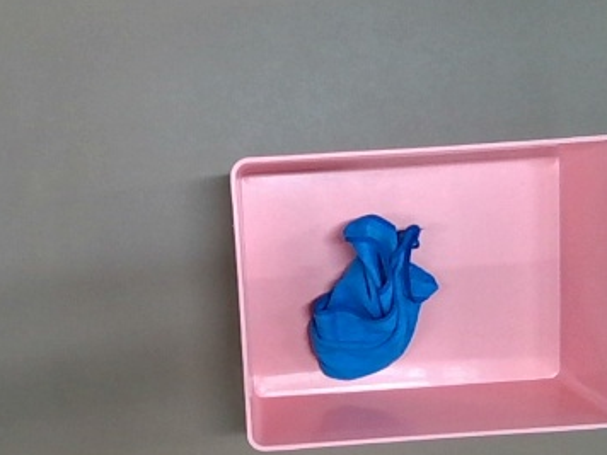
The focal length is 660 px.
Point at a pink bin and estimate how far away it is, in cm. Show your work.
Pixel: (433, 431)
Edge pixels: (432, 149), (450, 437)
Apparent size = √((450 − 432)² + (437 − 149)²) = 289 px
Actual size ≈ 25.5 cm
Depth = focal length × actual size / apparent size = 660 × 25.5 / 289 = 58.2 cm
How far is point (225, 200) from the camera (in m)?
0.618
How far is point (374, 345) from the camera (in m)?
0.605
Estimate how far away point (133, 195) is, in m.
0.617
